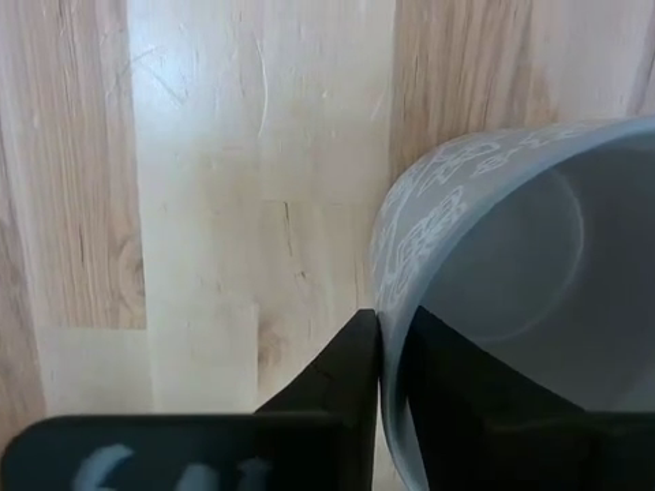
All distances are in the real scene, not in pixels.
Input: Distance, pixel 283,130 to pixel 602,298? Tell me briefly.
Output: distance from pixel 283,130 to pixel 602,298 is roughly 0.128 meters
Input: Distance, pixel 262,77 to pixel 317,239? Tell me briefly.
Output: distance from pixel 262,77 to pixel 317,239 is roughly 0.061 meters
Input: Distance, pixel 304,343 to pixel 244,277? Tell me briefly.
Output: distance from pixel 304,343 to pixel 244,277 is roughly 0.037 meters
